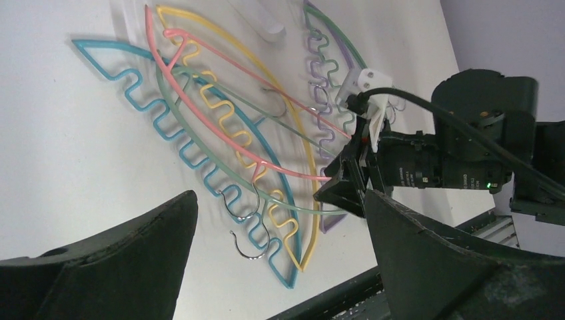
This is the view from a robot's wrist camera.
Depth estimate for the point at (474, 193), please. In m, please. 0.697 m
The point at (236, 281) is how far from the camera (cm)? 37.7 cm
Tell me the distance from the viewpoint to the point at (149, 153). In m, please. 0.350 m
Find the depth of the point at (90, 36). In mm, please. 341 mm
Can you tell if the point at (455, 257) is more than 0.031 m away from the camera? Yes
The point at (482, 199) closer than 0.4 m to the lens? No
